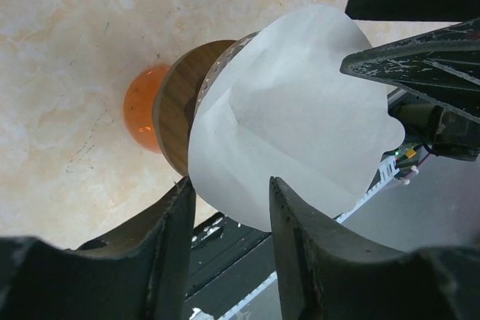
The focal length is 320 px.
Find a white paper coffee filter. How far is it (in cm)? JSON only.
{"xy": [294, 123], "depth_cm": 15.1}
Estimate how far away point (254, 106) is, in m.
0.141
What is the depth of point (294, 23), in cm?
13.6
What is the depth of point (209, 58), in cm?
19.5
